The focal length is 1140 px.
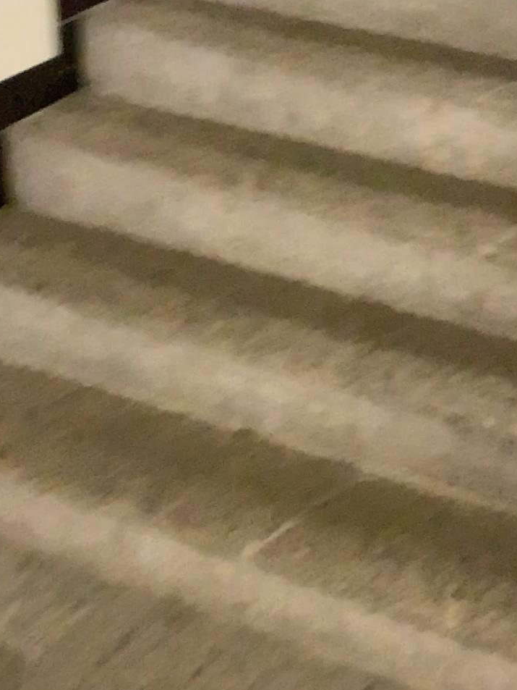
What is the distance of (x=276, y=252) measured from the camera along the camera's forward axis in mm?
2198

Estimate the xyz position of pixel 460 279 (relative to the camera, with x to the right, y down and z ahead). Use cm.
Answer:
(37, -12, 208)

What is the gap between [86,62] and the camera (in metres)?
2.53

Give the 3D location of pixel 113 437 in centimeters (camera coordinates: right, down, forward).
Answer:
(-26, 16, 203)

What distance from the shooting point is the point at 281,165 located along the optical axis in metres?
2.31

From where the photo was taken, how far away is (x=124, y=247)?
7.50ft

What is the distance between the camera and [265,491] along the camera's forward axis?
75.6 inches

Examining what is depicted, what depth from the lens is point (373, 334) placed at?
2.09 metres

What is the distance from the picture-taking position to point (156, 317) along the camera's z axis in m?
2.09

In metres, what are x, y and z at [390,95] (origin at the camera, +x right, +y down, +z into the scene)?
(0.27, -0.50, 2.32)

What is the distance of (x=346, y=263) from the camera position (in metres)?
2.15

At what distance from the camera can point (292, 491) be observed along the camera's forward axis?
192cm
